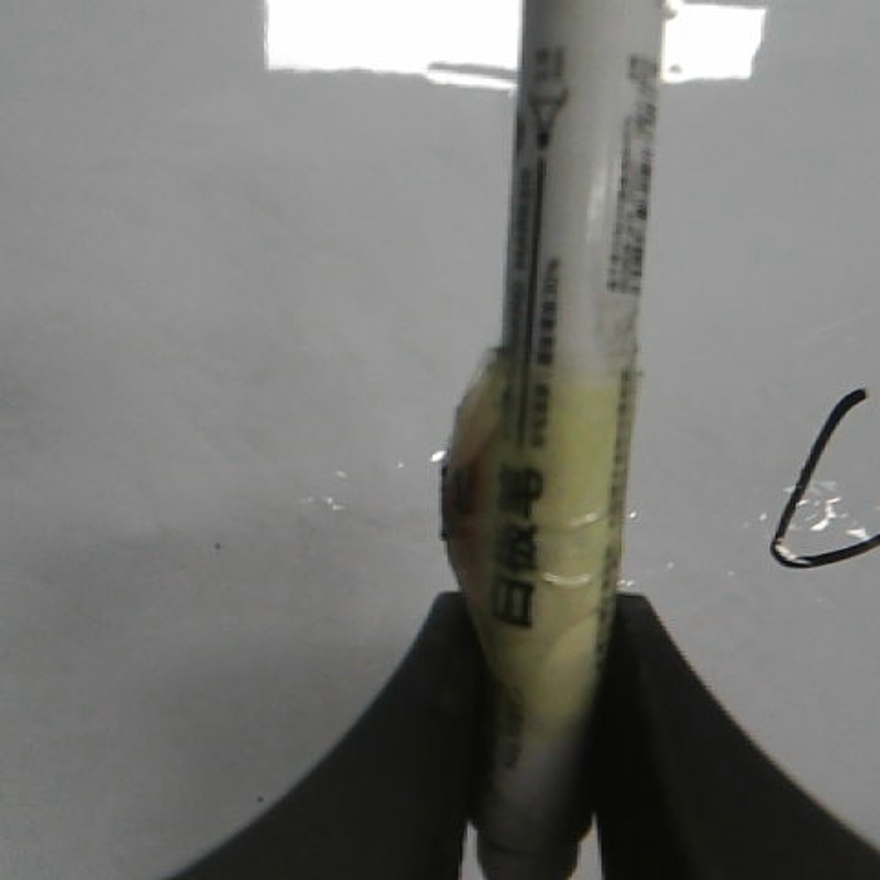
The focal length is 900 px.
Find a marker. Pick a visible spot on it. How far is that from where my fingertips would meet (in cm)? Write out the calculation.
Where the fingertips would meet: at (540, 660), depth ≈ 11.6 cm
Marker: at (536, 466), depth ≈ 8.8 cm
Forward = object depth - fingertip depth = 8.8 - 11.6 = -2.8 cm
Right of the fingertips ≈ 0.0 cm
Down from the fingertips ≈ -2.7 cm
Total distance = sqrt(forward^2 + right^2 + down^2) = sqrt((-2.8)^2 + 0.0^2 + (-2.7)^2) = 3.9 cm
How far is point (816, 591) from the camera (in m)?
0.229
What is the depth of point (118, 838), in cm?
17.7
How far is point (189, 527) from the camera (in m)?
0.188
